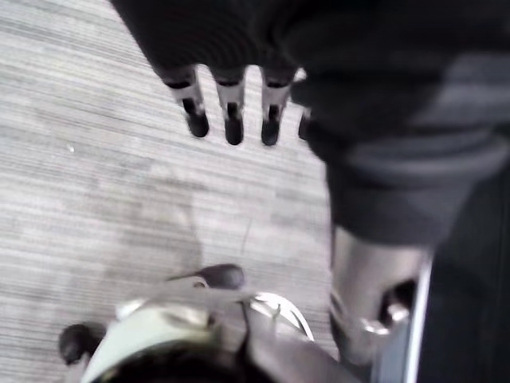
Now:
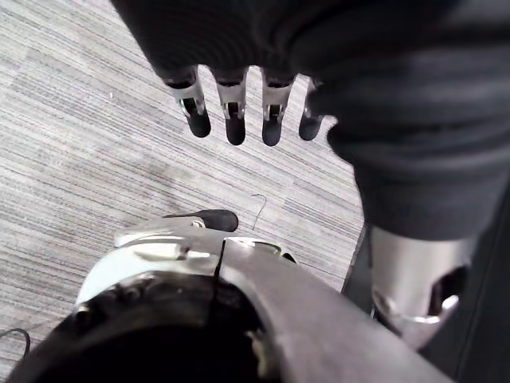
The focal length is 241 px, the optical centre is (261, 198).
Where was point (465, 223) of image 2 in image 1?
on the gripper
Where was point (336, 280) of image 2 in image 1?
hidden
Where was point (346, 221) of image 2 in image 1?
hidden
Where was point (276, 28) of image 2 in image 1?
on the gripper
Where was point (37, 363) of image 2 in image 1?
out of view
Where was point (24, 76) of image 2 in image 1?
out of view
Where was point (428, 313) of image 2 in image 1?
on the gripper
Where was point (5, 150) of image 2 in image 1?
out of view
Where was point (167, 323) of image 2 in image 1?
out of view
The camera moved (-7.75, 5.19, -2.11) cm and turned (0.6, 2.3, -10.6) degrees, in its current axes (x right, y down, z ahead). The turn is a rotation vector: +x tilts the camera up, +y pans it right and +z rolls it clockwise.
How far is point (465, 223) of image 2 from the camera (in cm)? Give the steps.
In image 1: it moves with the camera, so can't triangulate
Depth ≈ 6.1 cm
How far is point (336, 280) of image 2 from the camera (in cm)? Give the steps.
In image 1: hidden, so can't triangulate
Depth ≈ 68.2 cm
